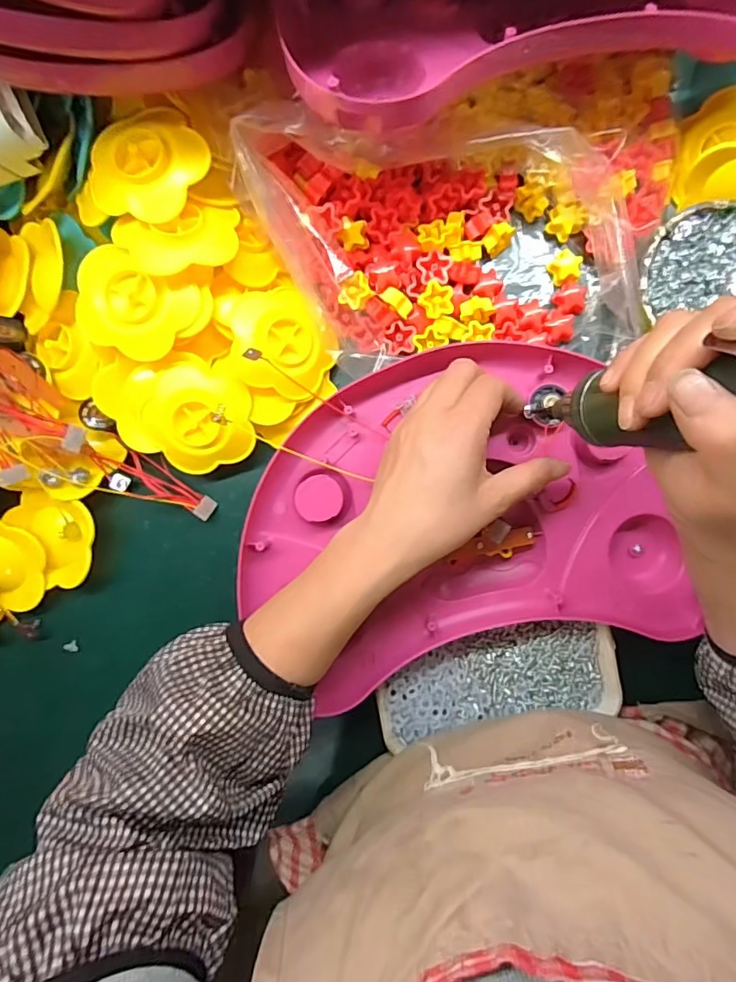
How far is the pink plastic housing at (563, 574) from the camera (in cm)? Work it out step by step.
Endpoints: (235, 586), (661, 495)
Actual size ≈ 31.3 cm
Apparent size = √((661 - 235)² + (586 - 495)²) = 436 px
Focal length ≈ 500 px
Distance from the camera = focal length · actual size / apparent size = 500 · 31.3 / 436 = 35.9 cm
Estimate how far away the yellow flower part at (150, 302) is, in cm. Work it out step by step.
Endpoints: (76, 303), (212, 303)
Actual size ≈ 9.2 cm
Apparent size = 212 - 76 = 136 px
Distance from the camera = focal length · actual size / apparent size = 500 · 9.2 / 136 = 33.8 cm
